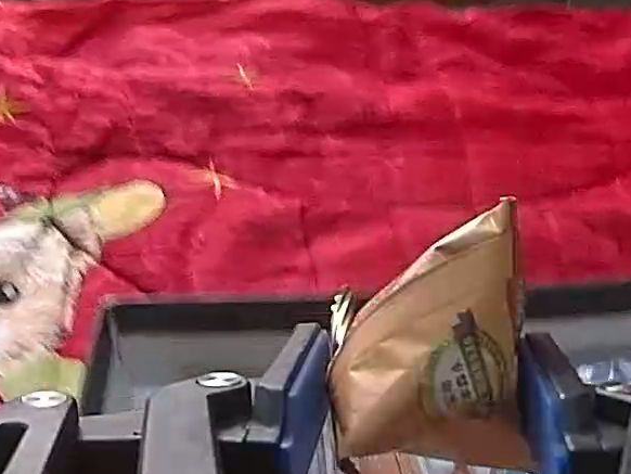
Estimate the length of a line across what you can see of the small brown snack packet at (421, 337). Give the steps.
Physical size ≈ 3.1 cm
Endpoints: (338, 341), (517, 333)
Size in pixels = √((517 - 338)² + (341 - 333)²) = 179 px
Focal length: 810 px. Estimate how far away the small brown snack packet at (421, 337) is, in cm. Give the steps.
Distance from the camera = focal length × physical size / size in pixels = 810 × 3.1 / 179 = 14.0 cm
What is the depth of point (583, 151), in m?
0.41
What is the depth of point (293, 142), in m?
0.39
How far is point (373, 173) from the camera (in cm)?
37.7
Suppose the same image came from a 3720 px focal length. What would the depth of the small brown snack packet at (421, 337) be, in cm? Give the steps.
Distance from the camera = focal length × physical size / size in pixels = 3720 × 3.1 / 179 = 64.4 cm
